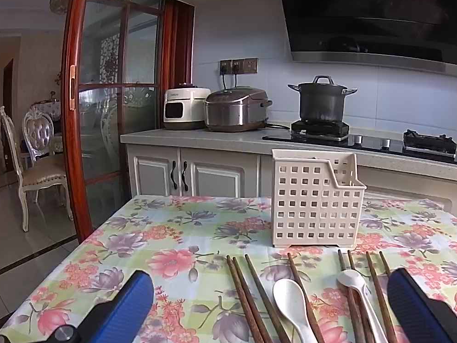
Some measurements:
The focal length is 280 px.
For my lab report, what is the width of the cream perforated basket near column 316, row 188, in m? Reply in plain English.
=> The span of the cream perforated basket near column 316, row 188 from edge to edge is 0.144 m.
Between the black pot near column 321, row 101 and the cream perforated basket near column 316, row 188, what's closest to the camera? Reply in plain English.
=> Looking at the black pot near column 321, row 101 and the cream perforated basket near column 316, row 188, the camera sits closer to the cream perforated basket.
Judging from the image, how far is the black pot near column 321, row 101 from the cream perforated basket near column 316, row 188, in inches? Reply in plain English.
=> The real-world distance between the black pot near column 321, row 101 and the cream perforated basket near column 316, row 188 is approximately 29.8 in.
